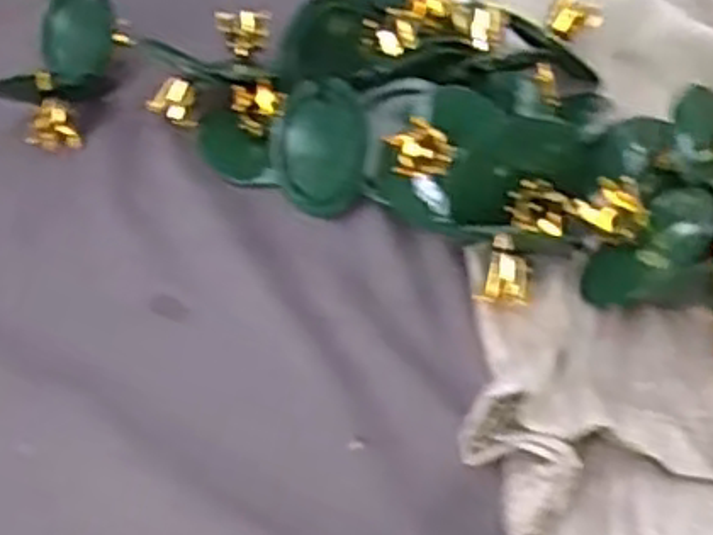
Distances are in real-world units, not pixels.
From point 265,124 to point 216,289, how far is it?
112 mm

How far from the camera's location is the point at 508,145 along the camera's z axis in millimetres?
501

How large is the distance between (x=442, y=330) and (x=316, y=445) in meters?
0.089

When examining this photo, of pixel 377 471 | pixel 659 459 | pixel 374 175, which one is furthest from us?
pixel 374 175

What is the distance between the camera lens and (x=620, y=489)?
0.410 meters

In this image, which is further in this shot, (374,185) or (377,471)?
(374,185)

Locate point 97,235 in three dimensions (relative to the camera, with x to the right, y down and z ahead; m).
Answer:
(-0.145, -0.018, 0.540)

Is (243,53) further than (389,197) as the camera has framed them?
Yes

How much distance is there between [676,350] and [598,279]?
51 millimetres

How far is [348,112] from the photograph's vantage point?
21.23 inches

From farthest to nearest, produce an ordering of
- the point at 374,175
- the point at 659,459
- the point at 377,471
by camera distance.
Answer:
the point at 374,175 > the point at 377,471 > the point at 659,459

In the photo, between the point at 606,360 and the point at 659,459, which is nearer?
the point at 659,459

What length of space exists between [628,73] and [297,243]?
9.54 inches

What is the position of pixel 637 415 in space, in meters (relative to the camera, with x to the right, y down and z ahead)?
(0.121, 0.064, 0.420)

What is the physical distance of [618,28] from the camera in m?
0.600

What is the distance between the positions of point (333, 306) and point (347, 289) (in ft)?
0.043

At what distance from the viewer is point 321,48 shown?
1.905 ft

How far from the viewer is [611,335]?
473 mm

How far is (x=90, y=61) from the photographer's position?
24.46 inches

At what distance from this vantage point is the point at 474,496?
0.431 metres

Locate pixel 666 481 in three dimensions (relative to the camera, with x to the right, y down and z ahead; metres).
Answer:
(0.130, 0.090, 0.411)

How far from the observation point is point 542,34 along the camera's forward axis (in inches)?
22.33

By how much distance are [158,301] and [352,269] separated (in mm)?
105
